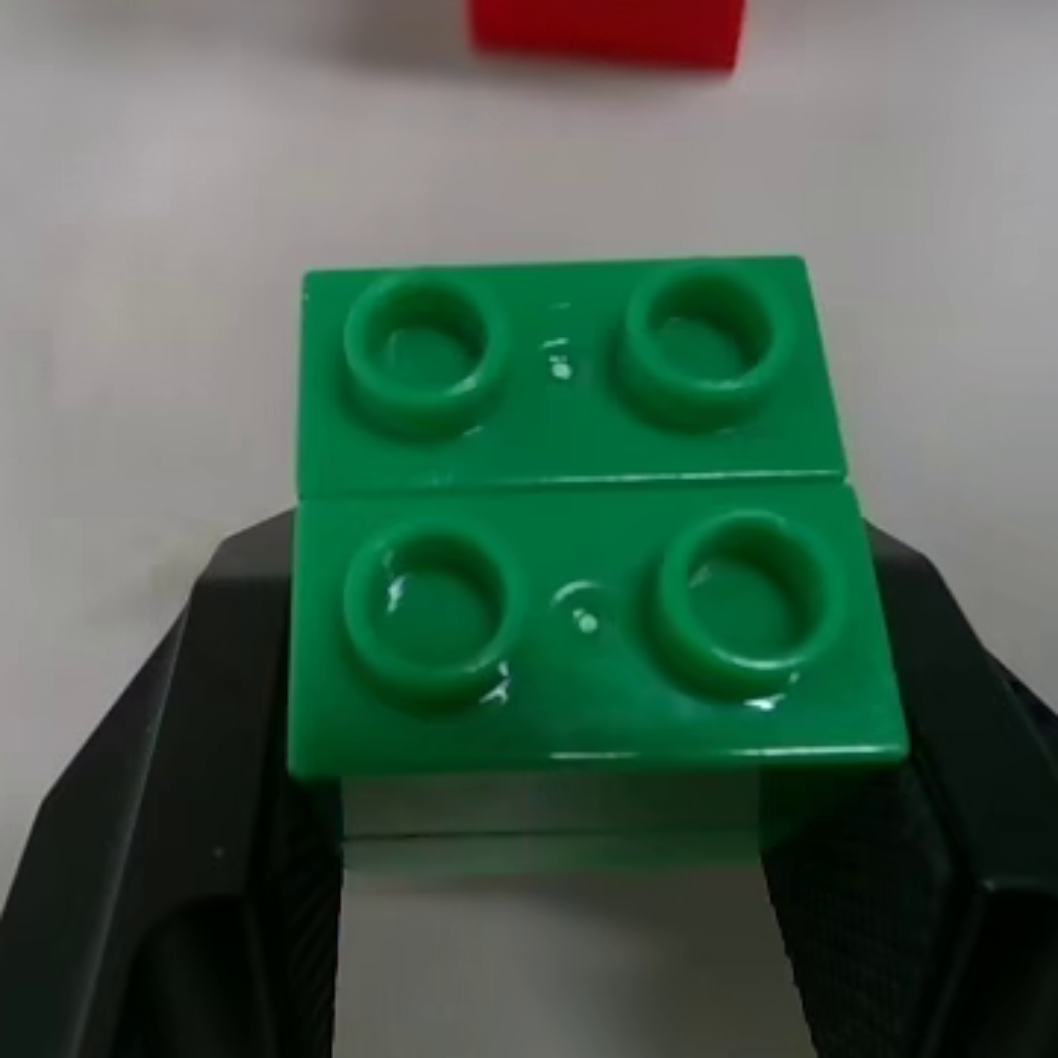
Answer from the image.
Set the gripper width for the green cube located at (589, 633): how wide is it (inches)? Reply in plain English. Best guess: 1.4in.
depth of the green cube located at (589, 633)
Report lengths in inches. Reply in plain English. I'd estimate 2.6in.
